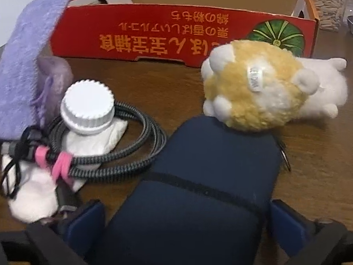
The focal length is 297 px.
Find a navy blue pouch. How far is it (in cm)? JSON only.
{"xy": [198, 195], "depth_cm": 14.4}
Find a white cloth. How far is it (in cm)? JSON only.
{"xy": [35, 195], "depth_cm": 16.0}
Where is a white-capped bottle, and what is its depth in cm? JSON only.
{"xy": [88, 108], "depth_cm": 20.0}
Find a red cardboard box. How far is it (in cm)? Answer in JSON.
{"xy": [186, 35], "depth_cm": 29.4}
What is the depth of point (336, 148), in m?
0.209
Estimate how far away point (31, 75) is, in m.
0.175
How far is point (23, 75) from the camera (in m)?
0.179
